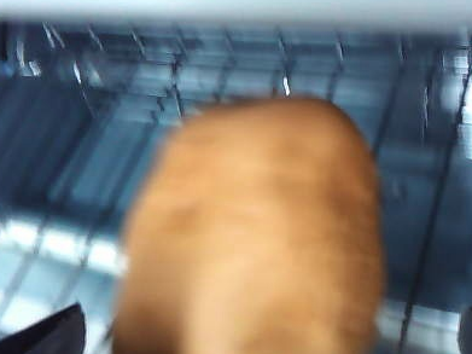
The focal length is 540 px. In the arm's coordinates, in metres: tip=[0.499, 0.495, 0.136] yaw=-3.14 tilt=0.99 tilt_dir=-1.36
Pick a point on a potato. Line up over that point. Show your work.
Potato: at (249, 276)
Spot straight below the gripper: (282, 318)
Offset right in the image: about 0.005 m (measured in the arm's xy plane; from this camera angle, the point appears left of the landing spot)
Offset up in the image: about -0.007 m (measured in the arm's xy plane; from this camera angle, the point appears above the landing spot)
Image right, in the arm's axes = (cos(yaw), sin(yaw)) = (cos(-3.14), sin(-3.14)) = (-1.000, -0.002)
Image up, in the arm's axes = (-sin(yaw), cos(yaw)) = (0.002, -1.000)
Move = offset right * image right + offset up * image up = 0.005 * (-1.000, -0.002) + (-0.007) * (0.002, -1.000) = (-0.005, 0.007) m
Goal = tip + move = (0.499, 0.495) + (-0.005, 0.007) = (0.494, 0.502) m
Length of the move = sqrt((-0.005)^2 + 0.007^2) = 0.009 m
Lined up already (within 0.02 m)? 0.009 < 0.02, so yes
